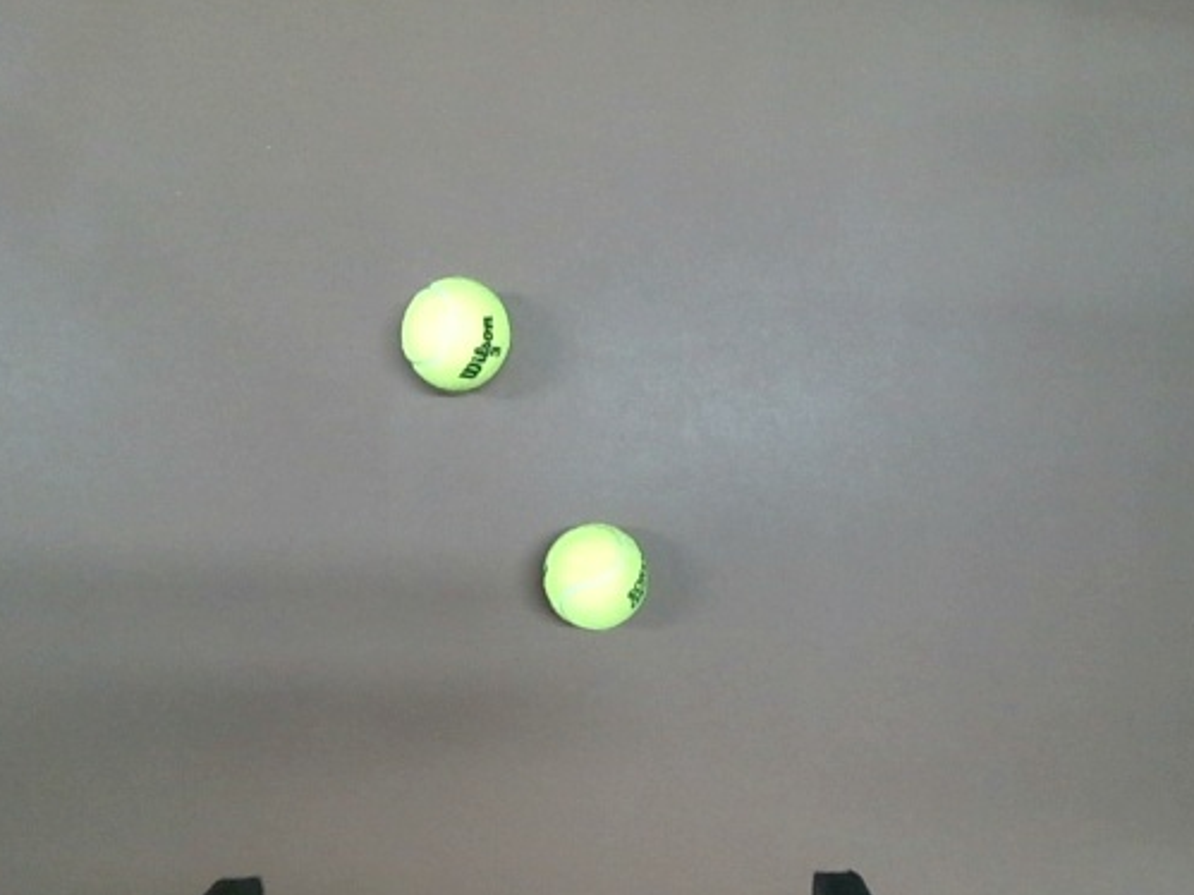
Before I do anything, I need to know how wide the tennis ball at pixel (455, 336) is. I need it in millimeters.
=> 65 mm or so.
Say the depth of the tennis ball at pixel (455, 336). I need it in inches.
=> About 21.9 in from the camera.
